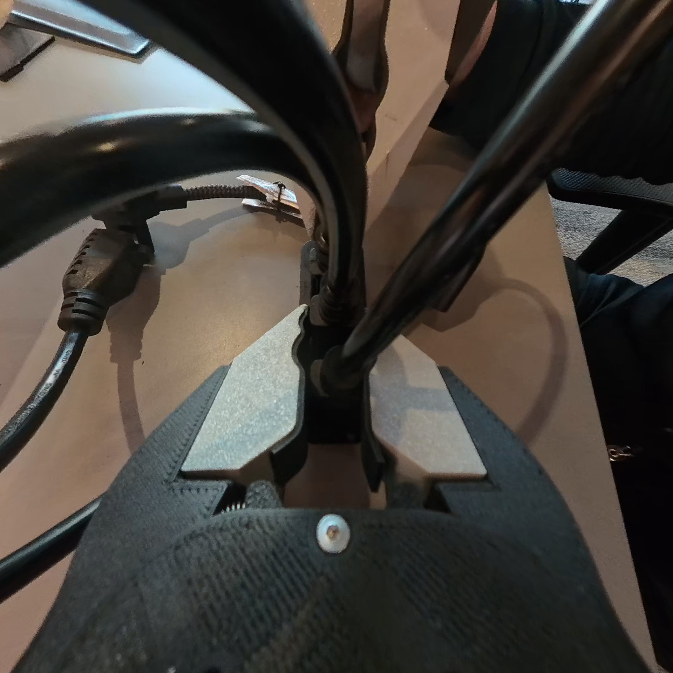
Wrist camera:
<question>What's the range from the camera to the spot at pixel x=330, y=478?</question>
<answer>Estimated at 15 centimeters.</answer>
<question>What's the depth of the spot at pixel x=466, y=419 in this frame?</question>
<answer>I'd say 8 centimeters.</answer>
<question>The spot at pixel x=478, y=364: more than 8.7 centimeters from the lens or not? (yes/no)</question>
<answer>Yes</answer>
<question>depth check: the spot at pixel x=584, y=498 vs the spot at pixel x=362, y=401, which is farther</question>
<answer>It's the spot at pixel x=584, y=498.</answer>
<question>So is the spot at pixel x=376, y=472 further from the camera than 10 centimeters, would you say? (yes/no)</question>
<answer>No</answer>
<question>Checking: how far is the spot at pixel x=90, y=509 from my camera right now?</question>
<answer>8 centimeters from the camera.</answer>
